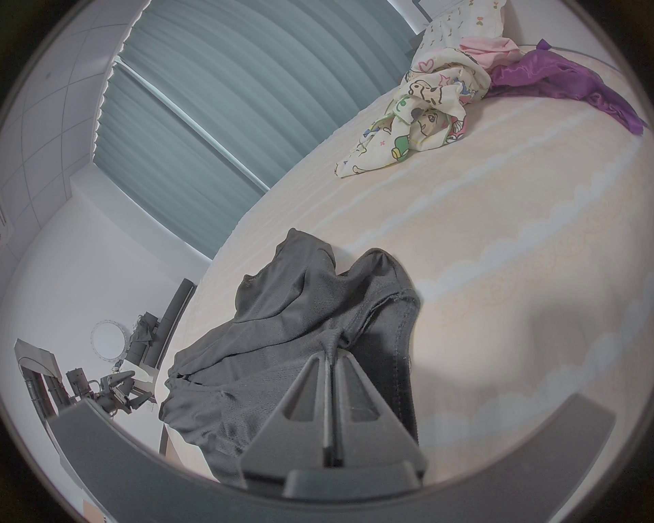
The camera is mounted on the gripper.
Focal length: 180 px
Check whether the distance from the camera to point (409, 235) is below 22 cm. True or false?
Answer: True.
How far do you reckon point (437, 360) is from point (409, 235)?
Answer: 9.4 cm.
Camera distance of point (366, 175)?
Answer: 25.2 cm.
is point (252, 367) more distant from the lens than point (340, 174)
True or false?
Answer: False.
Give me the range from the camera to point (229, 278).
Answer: 47.0 cm.
